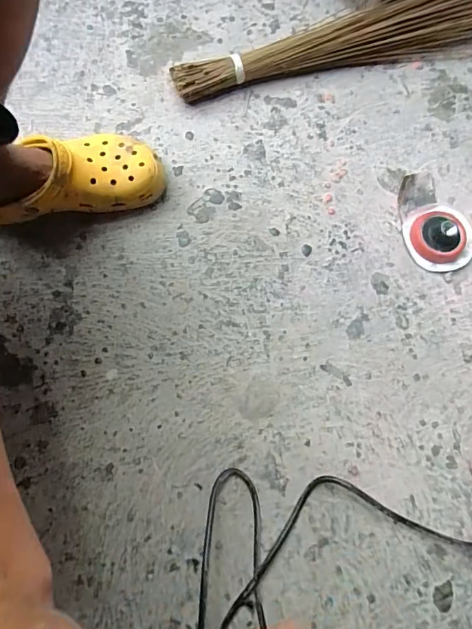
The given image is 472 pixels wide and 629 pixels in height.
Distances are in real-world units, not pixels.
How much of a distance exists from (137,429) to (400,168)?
1.626ft

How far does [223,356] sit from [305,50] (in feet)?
1.528

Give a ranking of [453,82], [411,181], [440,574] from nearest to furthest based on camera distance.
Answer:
[440,574]
[411,181]
[453,82]

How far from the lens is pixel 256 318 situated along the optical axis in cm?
56.9

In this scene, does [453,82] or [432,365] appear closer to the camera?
[432,365]

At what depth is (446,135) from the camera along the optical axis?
0.625m

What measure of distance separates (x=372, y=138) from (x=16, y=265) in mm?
531

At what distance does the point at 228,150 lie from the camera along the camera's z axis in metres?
0.612

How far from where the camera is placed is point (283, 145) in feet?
2.019

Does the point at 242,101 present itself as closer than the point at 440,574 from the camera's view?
No

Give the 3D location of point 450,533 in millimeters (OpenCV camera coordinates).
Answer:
(233, 231, 528)

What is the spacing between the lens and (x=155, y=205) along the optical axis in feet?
1.951

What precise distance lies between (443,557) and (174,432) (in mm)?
319

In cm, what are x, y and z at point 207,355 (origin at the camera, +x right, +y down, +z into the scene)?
(-3.6, 4.6, 56.2)

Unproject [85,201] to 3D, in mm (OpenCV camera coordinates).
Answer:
(-194, -147, 548)

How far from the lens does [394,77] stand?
65.0 centimetres

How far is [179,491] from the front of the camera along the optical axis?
20.95 inches

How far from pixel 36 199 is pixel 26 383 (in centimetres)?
22.3

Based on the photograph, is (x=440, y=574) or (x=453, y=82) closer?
(x=440, y=574)

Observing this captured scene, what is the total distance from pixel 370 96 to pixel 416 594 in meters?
0.639

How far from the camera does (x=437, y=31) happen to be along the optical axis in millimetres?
634

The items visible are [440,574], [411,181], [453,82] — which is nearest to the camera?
[440,574]

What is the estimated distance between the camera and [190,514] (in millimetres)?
527
